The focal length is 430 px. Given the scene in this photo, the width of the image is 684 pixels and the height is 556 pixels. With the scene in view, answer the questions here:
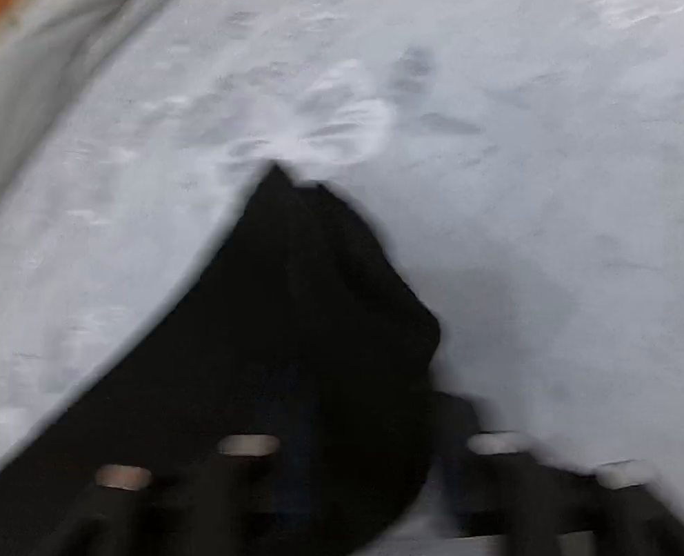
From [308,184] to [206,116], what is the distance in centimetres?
15.0

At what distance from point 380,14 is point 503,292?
21.2 centimetres

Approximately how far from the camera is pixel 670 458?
7.9 centimetres

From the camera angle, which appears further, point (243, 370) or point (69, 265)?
point (69, 265)

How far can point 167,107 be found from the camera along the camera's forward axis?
343 millimetres

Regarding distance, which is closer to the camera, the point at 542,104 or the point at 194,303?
the point at 542,104

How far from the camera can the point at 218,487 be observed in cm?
7.1

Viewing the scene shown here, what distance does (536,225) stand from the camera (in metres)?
0.13

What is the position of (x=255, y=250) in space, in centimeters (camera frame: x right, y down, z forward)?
(-3.8, -1.2, 18.2)

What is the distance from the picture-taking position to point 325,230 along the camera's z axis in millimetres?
159

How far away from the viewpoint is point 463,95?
169mm

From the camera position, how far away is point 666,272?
0.10m

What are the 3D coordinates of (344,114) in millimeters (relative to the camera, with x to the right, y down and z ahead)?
(0, -81, 202)

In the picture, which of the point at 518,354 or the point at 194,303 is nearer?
the point at 518,354

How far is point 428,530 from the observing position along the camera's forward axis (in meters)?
0.10

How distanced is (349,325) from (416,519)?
0.212 feet

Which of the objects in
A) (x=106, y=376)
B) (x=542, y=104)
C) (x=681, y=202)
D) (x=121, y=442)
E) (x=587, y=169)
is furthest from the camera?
(x=106, y=376)

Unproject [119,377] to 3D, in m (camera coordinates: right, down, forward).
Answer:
(-0.116, 0.053, 0.196)

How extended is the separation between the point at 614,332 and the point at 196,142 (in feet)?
0.89

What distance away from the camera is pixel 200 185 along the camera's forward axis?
241 mm

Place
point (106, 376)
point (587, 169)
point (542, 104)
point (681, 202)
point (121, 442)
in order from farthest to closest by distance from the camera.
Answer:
point (106, 376)
point (121, 442)
point (542, 104)
point (587, 169)
point (681, 202)

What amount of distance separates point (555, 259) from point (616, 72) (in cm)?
9.4
